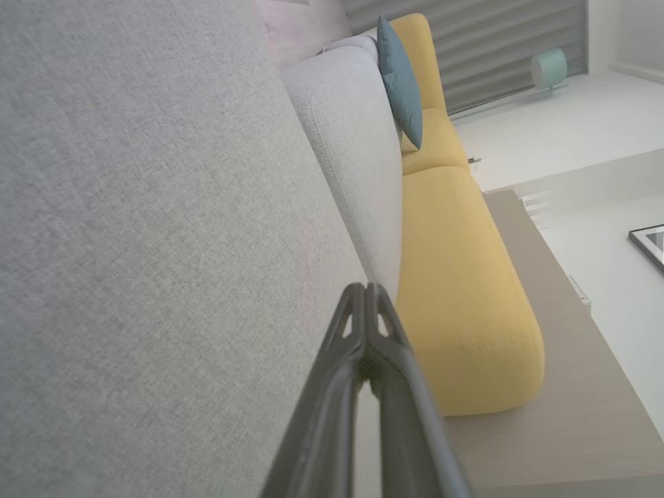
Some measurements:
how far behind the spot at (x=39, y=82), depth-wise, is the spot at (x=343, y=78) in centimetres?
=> Roughly 66.6 centimeters
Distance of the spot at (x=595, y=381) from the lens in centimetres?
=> Roughly 83.3 centimeters
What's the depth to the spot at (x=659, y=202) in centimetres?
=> Roughly 166.9 centimeters
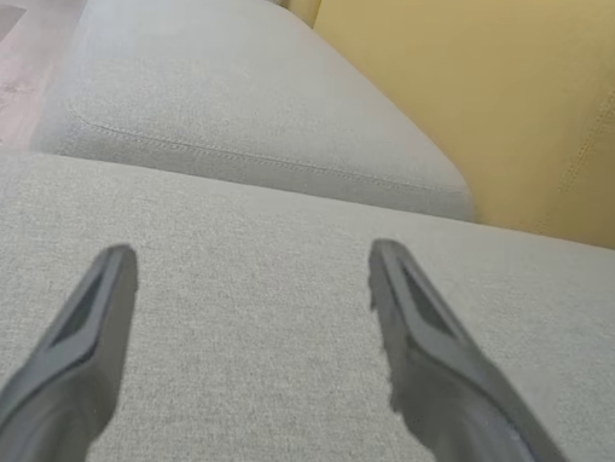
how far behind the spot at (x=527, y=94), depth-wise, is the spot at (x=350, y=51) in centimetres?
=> Roughly 58.1 centimeters
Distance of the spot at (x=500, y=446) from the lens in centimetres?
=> Roughly 7.0 centimeters
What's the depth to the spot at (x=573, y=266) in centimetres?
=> Roughly 54.8 centimeters
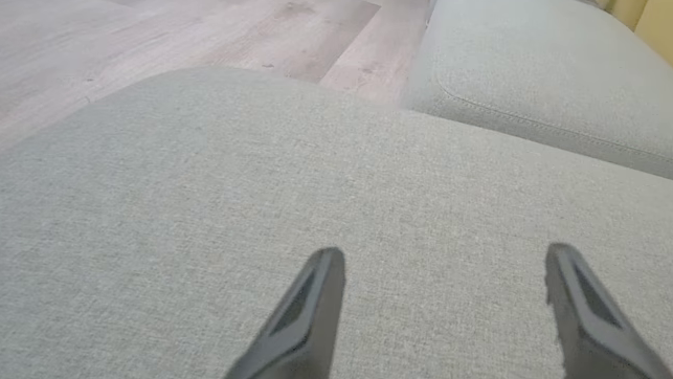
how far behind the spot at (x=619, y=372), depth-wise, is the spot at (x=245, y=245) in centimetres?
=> Roughly 21.7 centimeters
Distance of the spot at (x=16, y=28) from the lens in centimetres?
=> Roughly 143.1 centimeters
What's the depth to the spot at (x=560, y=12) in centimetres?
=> Roughly 115.8 centimeters
